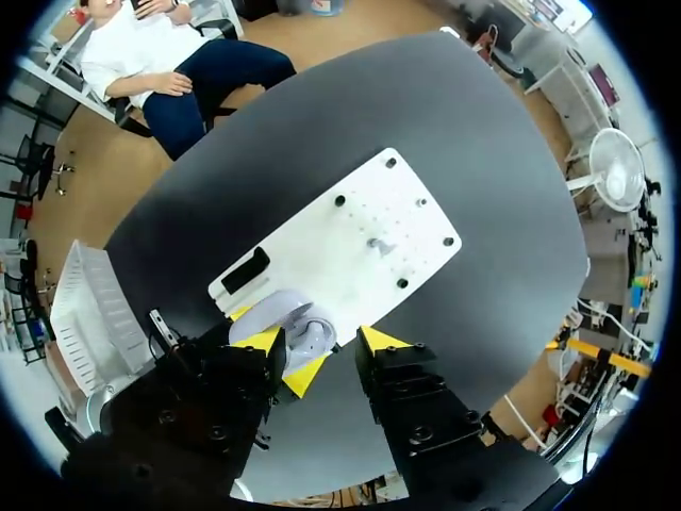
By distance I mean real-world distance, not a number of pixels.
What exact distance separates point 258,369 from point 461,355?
316 mm

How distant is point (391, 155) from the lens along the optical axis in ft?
0.848

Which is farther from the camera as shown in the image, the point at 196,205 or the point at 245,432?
the point at 196,205

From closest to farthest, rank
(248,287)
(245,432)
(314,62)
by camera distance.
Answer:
(245,432) < (248,287) < (314,62)

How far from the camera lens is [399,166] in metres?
0.259

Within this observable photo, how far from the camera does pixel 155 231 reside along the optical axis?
26.5cm

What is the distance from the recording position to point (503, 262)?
264mm

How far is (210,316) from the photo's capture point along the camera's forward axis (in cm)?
26.4

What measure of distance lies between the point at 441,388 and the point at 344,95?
1.105 feet

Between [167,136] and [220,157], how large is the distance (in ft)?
1.633

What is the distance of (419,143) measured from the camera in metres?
0.265

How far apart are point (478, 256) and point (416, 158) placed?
15.9cm

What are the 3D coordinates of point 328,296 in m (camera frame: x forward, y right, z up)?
(0.257, 0.000, -0.055)

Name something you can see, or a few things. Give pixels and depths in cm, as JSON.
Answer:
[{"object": "board", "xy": [351, 240], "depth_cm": 25.7}, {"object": "case", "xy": [291, 323], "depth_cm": 10.7}, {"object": "black stand", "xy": [246, 270], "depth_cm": 23.2}]

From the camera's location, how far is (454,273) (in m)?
0.263

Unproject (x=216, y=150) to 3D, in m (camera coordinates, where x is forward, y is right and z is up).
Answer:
(0.266, -0.156, 0.136)

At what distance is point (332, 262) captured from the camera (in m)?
0.257

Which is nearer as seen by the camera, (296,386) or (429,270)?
(296,386)
